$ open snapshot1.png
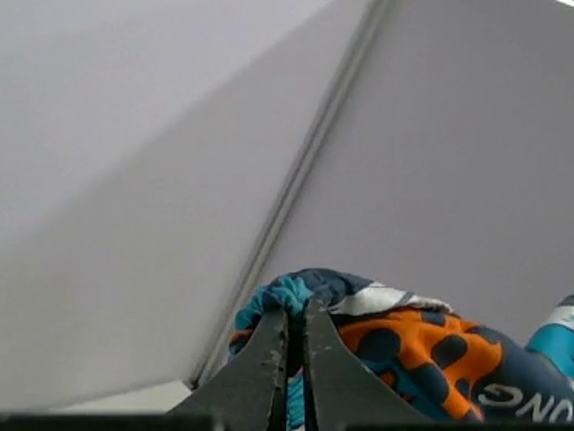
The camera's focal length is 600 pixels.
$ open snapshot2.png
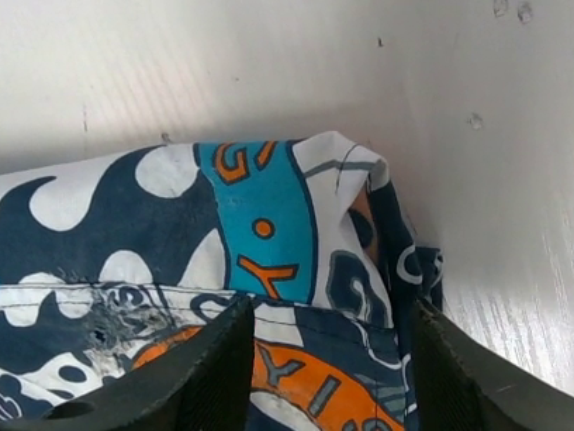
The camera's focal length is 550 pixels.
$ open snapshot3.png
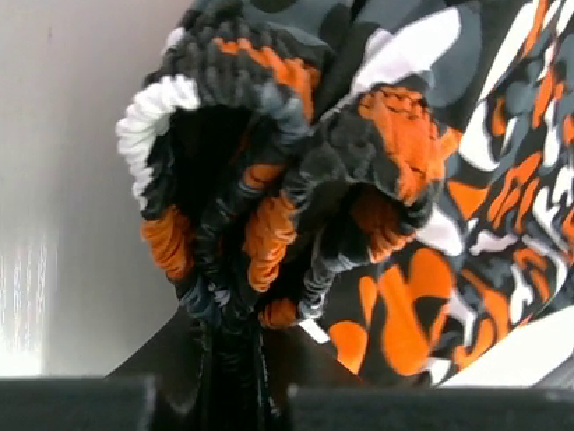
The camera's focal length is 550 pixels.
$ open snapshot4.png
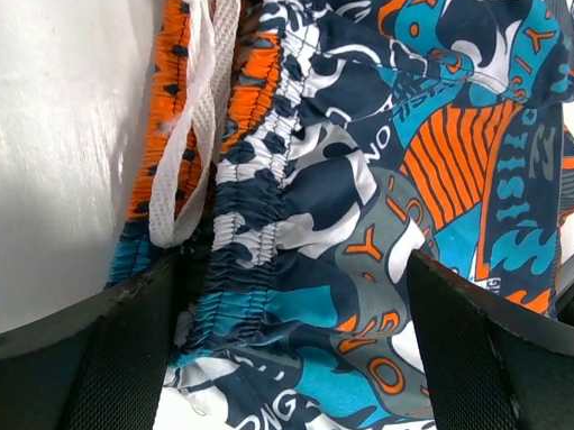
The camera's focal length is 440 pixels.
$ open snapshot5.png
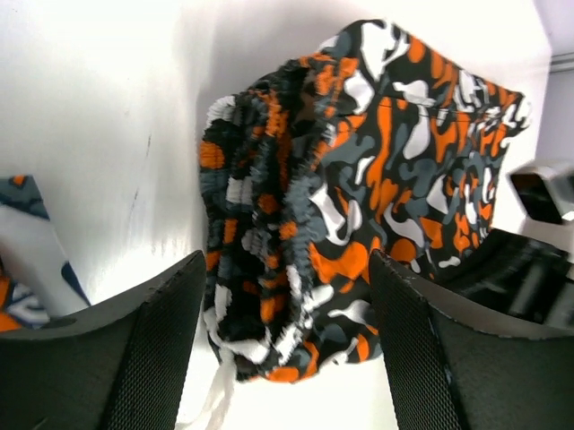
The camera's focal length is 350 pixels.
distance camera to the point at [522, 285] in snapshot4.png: 39.2cm
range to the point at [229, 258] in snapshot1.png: 116.5cm
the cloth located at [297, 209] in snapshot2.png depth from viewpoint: 16.1cm
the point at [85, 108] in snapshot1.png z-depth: 77.2cm
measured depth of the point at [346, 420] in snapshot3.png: 3.6cm
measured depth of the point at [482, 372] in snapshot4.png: 8.7cm
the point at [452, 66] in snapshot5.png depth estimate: 27.6cm
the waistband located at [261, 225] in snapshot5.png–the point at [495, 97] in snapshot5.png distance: 33.8cm
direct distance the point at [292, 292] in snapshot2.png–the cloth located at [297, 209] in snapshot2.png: 2.8cm
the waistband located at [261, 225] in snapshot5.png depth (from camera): 16.0cm
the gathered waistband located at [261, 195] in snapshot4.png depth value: 14.4cm
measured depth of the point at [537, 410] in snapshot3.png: 3.8cm
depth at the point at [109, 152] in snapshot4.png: 14.2cm
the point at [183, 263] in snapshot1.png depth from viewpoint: 107.0cm
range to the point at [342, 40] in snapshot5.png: 15.8cm
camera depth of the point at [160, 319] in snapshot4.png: 12.5cm
